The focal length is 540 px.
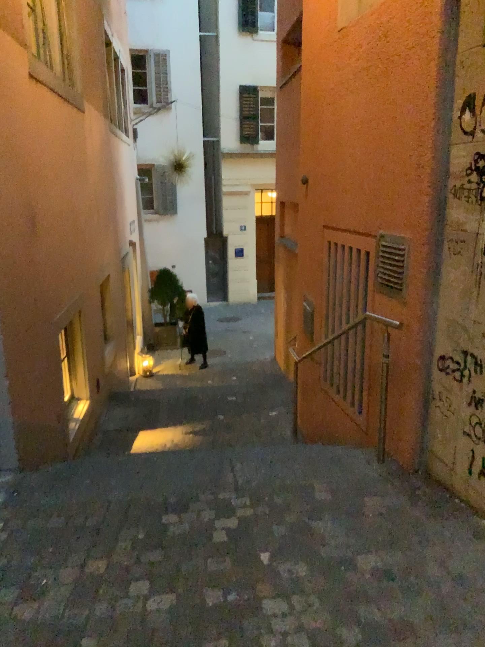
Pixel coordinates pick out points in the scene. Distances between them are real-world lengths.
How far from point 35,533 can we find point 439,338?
224 cm

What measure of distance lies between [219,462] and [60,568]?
1177 mm

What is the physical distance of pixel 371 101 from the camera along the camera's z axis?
10.6 feet

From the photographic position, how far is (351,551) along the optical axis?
231 centimetres

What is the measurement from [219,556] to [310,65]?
3.68 meters

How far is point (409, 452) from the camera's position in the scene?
3.09 m

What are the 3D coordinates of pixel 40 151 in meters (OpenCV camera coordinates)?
(-1.47, -1.21, 3.95)

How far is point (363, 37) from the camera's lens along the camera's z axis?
10.8 ft

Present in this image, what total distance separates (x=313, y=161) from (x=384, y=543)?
314 cm

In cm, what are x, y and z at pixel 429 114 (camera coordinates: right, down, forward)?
(92, -99, 263)

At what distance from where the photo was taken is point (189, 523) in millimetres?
2576

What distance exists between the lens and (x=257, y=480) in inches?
118

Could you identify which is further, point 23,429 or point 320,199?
point 320,199

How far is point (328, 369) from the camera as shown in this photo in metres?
4.30

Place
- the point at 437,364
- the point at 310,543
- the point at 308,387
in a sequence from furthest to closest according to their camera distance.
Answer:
the point at 308,387, the point at 437,364, the point at 310,543

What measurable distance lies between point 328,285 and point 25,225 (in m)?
2.22

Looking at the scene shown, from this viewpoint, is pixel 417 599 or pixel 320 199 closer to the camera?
pixel 417 599

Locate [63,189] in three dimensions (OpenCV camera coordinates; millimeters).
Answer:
(-1474, -1048, 4449)

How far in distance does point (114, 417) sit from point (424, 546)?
9.89 feet

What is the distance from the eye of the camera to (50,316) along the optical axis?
387cm

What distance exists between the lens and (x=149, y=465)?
3256 millimetres

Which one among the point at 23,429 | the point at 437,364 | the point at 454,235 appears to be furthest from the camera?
the point at 23,429

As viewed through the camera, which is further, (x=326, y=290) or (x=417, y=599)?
(x=326, y=290)
